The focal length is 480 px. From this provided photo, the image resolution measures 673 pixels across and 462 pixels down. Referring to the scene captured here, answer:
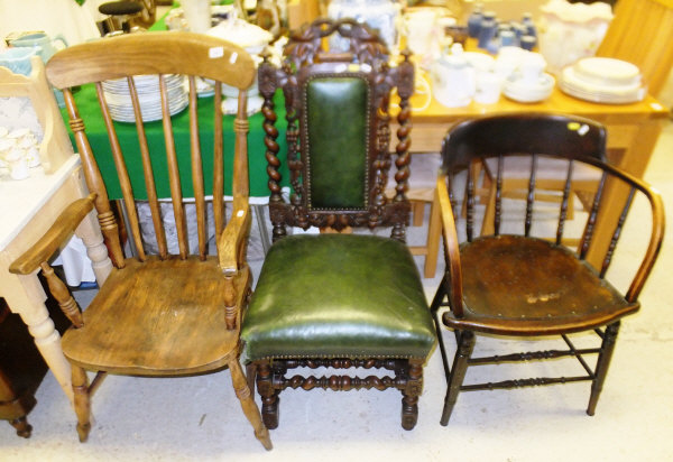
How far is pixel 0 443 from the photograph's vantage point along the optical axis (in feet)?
5.34

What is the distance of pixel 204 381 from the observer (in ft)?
5.98

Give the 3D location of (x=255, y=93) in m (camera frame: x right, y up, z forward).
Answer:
(-0.29, 0.49, 1.74)

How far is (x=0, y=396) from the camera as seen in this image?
1.55 meters

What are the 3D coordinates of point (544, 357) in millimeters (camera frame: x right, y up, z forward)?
(655, -397, 1521)

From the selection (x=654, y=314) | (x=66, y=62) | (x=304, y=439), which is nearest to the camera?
(x=66, y=62)

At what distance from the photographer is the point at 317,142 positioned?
1.49 meters

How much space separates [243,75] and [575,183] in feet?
4.51

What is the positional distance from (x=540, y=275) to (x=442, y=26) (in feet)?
4.06

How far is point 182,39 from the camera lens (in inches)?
53.6

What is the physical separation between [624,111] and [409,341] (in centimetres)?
119

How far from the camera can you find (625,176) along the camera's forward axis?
1.43 metres

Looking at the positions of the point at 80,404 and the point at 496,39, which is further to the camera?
the point at 496,39

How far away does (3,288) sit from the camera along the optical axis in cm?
131

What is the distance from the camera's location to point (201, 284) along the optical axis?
60.2 inches

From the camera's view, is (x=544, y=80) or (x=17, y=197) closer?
(x=17, y=197)

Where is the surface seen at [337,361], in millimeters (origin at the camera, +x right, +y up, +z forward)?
(2, -409, 1513)

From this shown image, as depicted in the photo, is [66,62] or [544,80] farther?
[544,80]

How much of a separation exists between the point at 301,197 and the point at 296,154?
0.49 ft

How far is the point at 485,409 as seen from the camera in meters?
1.71

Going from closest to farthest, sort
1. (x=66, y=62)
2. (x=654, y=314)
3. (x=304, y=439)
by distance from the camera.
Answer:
1. (x=66, y=62)
2. (x=304, y=439)
3. (x=654, y=314)

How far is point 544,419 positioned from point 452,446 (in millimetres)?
351

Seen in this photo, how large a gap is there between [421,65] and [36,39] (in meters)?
1.47
